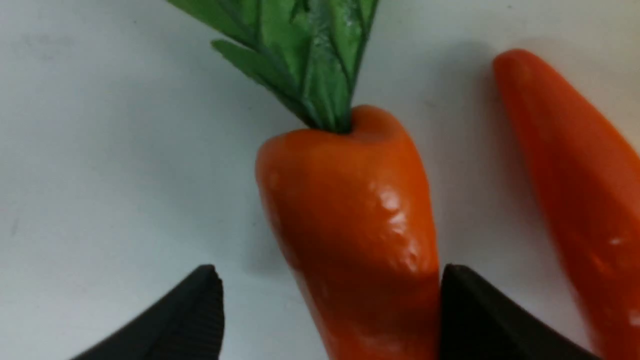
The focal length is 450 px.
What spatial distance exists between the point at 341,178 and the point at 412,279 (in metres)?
0.028

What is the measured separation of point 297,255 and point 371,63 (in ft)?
0.196

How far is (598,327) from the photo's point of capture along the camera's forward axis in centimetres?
11.1

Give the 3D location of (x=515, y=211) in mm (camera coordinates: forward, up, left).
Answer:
(132, -7, -56)

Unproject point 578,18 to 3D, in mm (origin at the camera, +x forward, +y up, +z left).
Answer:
(124, 46, -70)

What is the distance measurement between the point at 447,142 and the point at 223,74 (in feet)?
0.222

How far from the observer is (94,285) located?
14.4cm

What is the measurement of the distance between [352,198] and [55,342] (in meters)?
0.117

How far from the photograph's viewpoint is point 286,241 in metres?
0.105

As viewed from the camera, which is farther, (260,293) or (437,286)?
(260,293)

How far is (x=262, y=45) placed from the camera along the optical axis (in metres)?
0.106

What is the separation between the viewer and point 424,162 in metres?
0.131

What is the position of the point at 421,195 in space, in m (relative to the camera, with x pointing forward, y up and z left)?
(0.106, -0.002, -0.023)

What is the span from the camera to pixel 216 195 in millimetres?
137

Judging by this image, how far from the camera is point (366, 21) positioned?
116 millimetres

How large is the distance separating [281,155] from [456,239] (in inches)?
2.46

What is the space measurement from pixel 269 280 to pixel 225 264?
15 mm

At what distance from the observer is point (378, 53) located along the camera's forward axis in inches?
5.04

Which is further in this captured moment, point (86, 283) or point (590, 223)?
point (86, 283)

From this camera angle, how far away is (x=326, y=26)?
0.108 m

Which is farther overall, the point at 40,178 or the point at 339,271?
the point at 40,178
